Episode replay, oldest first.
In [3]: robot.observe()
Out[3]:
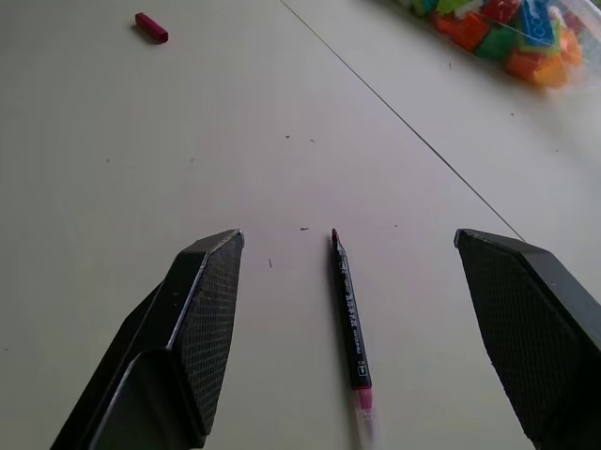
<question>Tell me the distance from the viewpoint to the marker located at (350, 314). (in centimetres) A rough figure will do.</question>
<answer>21 cm</answer>
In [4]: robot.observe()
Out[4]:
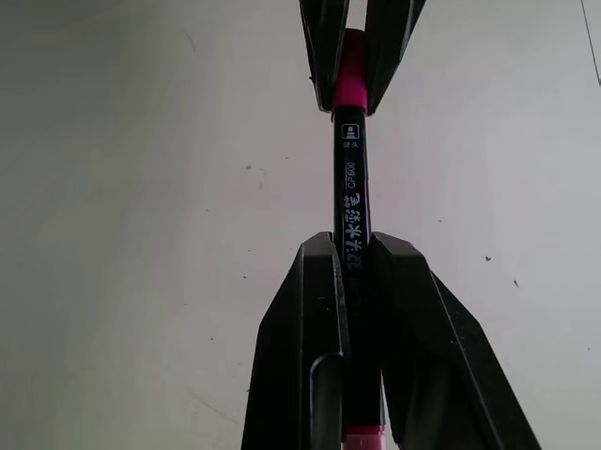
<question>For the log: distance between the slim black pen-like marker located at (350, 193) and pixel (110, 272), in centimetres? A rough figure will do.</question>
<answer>11 cm</answer>
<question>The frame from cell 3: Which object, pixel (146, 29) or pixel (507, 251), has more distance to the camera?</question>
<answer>pixel (146, 29)</answer>
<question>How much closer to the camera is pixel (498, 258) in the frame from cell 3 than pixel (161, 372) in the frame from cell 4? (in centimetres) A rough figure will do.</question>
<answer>6 cm</answer>
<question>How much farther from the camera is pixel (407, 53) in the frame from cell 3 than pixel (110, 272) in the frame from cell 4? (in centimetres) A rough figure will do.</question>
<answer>28 cm</answer>
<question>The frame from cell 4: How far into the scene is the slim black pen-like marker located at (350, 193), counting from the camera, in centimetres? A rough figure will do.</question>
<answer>10 cm</answer>
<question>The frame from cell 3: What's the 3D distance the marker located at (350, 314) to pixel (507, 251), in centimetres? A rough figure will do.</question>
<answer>15 cm</answer>
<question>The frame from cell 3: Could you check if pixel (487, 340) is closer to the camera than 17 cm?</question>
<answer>yes</answer>
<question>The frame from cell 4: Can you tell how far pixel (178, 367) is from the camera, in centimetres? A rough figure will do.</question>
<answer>15 cm</answer>
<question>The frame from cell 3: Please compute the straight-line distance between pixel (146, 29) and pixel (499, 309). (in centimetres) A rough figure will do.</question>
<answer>36 cm</answer>
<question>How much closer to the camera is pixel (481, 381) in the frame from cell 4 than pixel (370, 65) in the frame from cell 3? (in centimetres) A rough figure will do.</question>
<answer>34 cm</answer>
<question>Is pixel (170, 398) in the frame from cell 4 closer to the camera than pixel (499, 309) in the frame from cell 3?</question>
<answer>no</answer>
